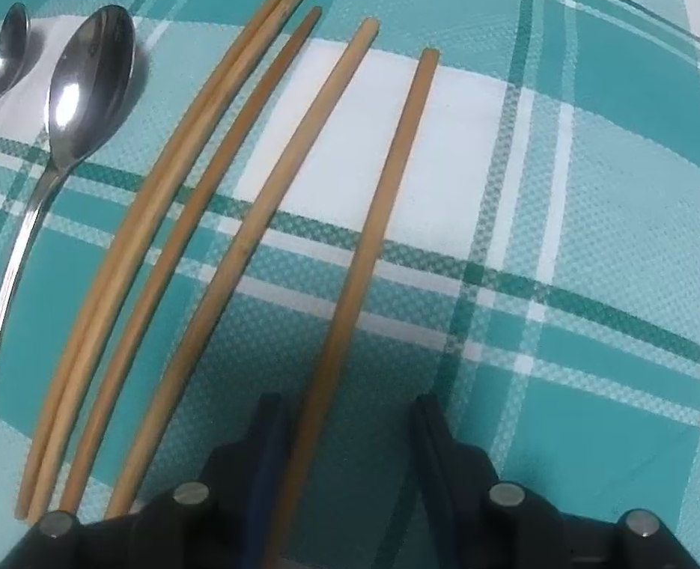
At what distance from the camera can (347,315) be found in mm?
134

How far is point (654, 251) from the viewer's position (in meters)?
0.138

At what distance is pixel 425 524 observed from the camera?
11.7 centimetres

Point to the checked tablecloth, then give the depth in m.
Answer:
[618,187], 0.145 m

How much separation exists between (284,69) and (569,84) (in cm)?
11.3

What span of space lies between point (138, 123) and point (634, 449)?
0.208 metres

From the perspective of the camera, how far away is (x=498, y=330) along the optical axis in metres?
0.132

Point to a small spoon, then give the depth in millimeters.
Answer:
(10, 49), 152 millimeters

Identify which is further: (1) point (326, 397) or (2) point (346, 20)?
(2) point (346, 20)

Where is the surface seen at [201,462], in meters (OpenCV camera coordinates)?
(-0.043, 0.052, 0.121)

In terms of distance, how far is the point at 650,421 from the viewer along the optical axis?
12.3cm

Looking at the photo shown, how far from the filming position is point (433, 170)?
0.146 meters

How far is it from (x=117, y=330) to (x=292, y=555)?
0.086 meters

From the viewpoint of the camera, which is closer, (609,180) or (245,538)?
(245,538)

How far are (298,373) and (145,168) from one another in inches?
3.51

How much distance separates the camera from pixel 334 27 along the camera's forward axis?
16.4 cm

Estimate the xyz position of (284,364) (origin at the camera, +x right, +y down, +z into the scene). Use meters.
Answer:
(-0.019, 0.023, 0.130)

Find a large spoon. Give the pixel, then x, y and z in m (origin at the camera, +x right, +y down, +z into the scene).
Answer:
[56, 172], at (-0.112, -0.043, 0.147)

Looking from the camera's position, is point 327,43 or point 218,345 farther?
point 327,43

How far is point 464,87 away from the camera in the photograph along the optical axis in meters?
0.156
